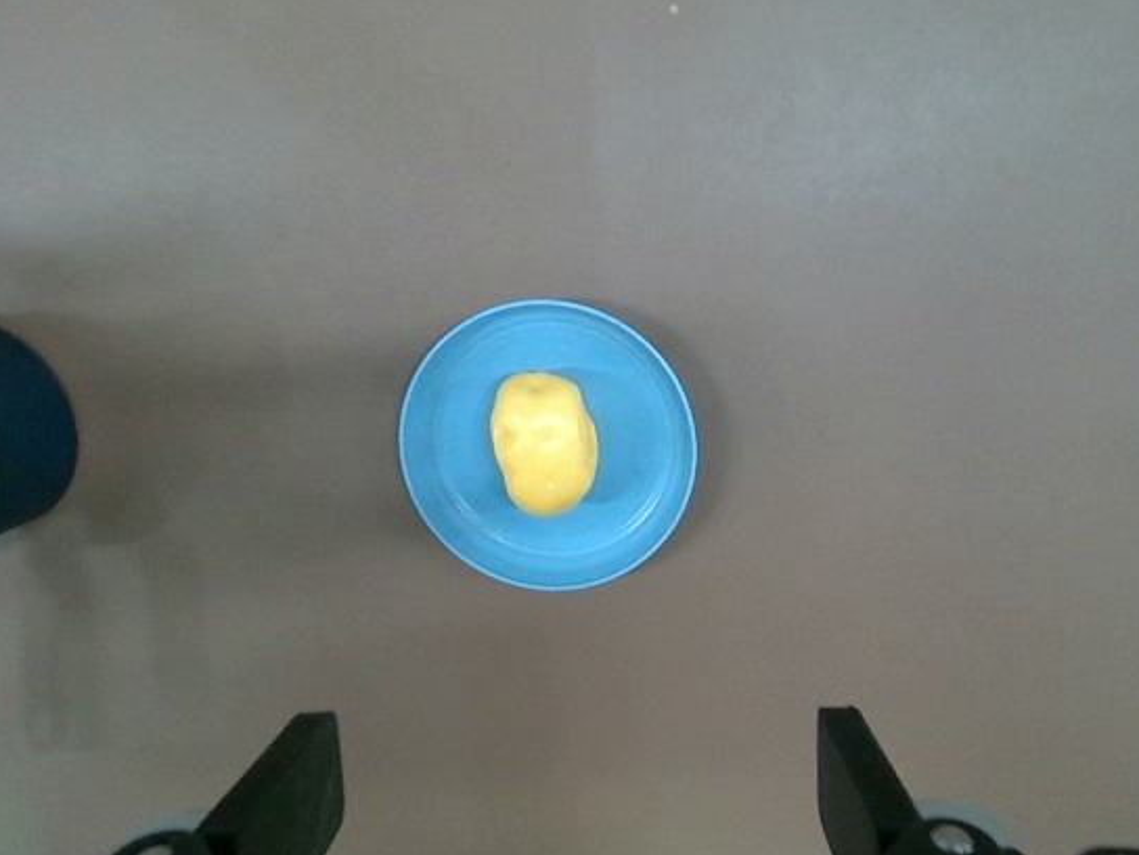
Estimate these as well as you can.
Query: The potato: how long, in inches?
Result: 3.5 inches
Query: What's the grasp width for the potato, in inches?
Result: 2.4 inches
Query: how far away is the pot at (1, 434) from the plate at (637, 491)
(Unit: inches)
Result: 15.9 inches
